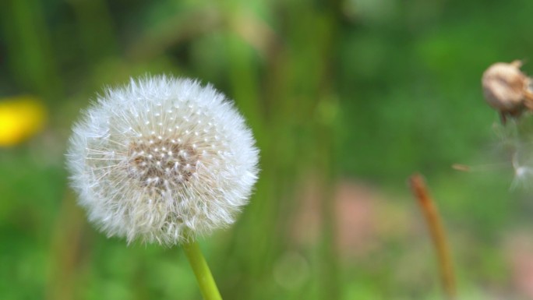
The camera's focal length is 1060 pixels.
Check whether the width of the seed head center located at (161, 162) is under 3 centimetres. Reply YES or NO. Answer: YES
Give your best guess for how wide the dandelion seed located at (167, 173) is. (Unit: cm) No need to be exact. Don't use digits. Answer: Four centimetres
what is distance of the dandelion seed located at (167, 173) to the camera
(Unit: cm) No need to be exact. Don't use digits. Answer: Twenty-four centimetres
